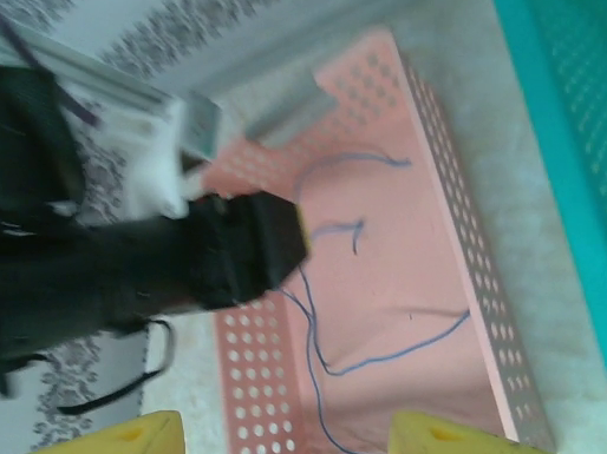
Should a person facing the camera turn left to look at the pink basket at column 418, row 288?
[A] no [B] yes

B

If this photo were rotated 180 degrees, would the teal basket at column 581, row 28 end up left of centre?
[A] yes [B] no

A

